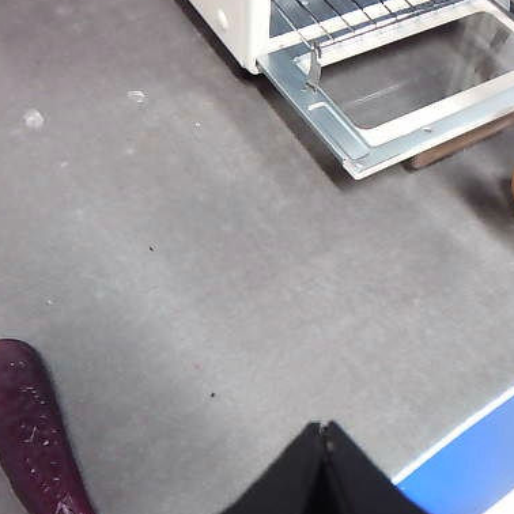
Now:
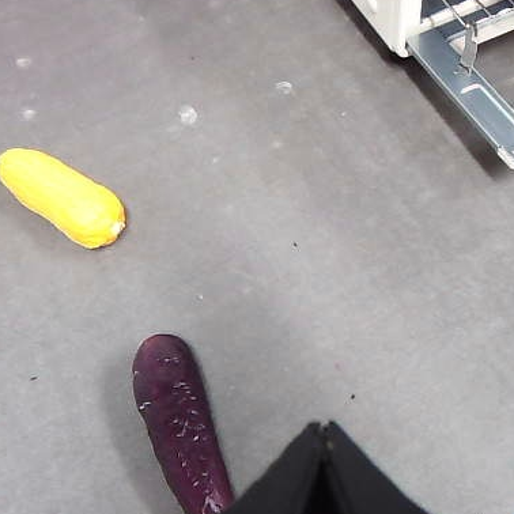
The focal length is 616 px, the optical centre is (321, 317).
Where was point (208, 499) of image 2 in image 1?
[61, 504]
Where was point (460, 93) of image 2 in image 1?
[307, 109]
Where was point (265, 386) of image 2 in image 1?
[122, 389]
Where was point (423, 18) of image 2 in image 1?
[272, 38]
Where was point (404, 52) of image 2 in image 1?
[255, 69]
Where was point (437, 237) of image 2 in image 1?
[290, 242]
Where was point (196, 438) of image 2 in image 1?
[46, 443]
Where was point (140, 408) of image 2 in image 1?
out of view
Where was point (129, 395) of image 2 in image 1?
out of view
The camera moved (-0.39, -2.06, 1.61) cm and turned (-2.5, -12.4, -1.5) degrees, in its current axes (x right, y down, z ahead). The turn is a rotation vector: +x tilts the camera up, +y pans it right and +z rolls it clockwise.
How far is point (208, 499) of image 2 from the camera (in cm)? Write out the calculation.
Match in image 1: (61, 504)
Lens distortion: small
Corrected for the turn = (61, 504) rotated by (2.5, 12.4, 1.5) degrees = (205, 459)
Shift in y = 459 - 499 = -40 px
Pixels from centre = 459 - 317 = 142 px
Depth = (focal length × move down - pixels from centre × move ahead) / shift = (616 × (-2.06) - 142 × 1.61) / (-40) = (-1268.96 - 228.62) / (-40) = -1497.58 / (-40) = 37.4 cm
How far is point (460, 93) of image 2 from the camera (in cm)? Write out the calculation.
Match in image 1: (307, 109)
Lens distortion: small
Corrected for the turn = (307, 109) rotated by (2.5, 12.4, 1.5) degrees = (449, 75)
Shift in y = 75 - 93 = -18 px
Pixels from centre = 75 - 317 = -242 px
Depth = (focal length × move down - pixels from centre × move ahead) / shift = (616 × (-2.06) - (-242) × 1.61) / (-18) = (-1268.96 - (-389.62)) / (-18) = -879.34 / (-18) = 48.9 cm
